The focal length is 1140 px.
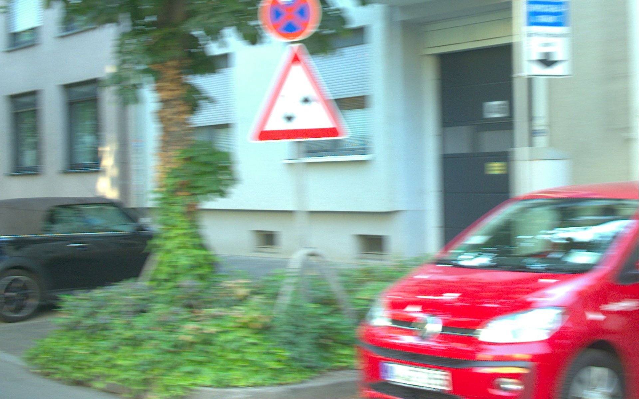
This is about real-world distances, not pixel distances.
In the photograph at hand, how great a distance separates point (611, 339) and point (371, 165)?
415 inches

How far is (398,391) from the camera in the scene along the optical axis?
6.77 m

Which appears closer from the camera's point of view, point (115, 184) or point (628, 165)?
point (628, 165)

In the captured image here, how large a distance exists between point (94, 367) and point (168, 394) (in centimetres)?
126

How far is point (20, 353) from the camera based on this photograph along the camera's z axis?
11.0 m

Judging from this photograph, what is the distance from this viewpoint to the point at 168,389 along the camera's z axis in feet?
26.0

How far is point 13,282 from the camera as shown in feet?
43.5

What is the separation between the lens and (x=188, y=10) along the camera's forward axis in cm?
921

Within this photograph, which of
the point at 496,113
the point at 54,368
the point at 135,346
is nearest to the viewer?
the point at 135,346

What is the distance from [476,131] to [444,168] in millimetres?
823

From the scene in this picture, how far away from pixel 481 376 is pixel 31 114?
23.5m

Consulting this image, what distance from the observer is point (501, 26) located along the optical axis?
50.4 feet

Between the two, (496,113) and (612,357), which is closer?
(612,357)

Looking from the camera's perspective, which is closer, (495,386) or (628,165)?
(495,386)

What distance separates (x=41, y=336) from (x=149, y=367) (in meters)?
3.85

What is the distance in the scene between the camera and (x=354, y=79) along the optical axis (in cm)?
1723

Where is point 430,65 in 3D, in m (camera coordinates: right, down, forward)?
(1.63, -1.86, 16.40)

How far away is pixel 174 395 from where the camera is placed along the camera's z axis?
25.9ft

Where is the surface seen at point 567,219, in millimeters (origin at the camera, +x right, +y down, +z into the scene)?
(1648, 157, 7502)

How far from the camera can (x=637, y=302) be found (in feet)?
21.6

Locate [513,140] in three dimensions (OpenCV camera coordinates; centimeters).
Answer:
(265, -74, 1546)

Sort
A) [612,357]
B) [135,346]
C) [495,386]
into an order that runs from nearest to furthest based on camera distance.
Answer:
[495,386]
[612,357]
[135,346]

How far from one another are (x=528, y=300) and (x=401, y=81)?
1007 centimetres
